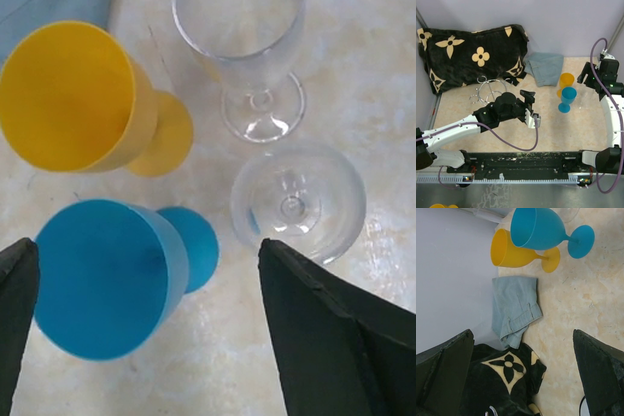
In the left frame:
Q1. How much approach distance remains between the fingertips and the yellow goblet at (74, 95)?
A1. 6.7 in

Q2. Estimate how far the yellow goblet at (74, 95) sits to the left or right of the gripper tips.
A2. 2.2 in to the left

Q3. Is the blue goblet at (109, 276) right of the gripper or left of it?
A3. left

